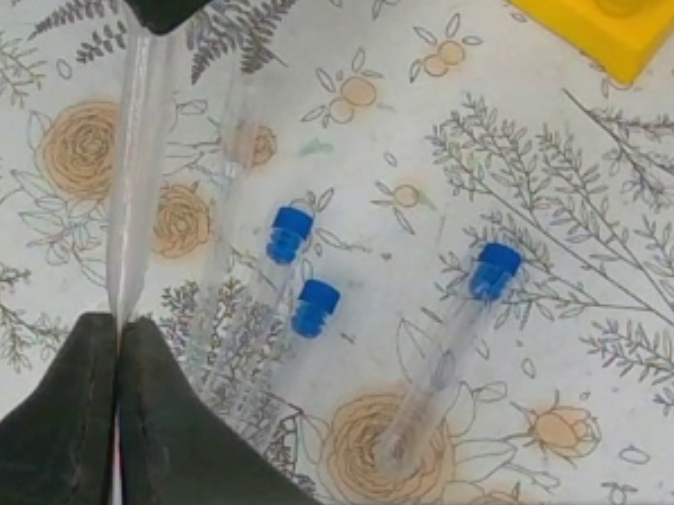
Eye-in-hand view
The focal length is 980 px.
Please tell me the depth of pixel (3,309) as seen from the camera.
Approximately 0.33 m.
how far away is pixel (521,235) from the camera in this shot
0.35 m, roughly.
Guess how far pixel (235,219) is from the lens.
I'd say 0.35 m.
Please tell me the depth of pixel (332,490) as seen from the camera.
0.32 m.
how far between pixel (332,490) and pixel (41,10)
Roughly 0.21 m in a straight line.
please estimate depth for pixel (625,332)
It's about 0.34 m away.
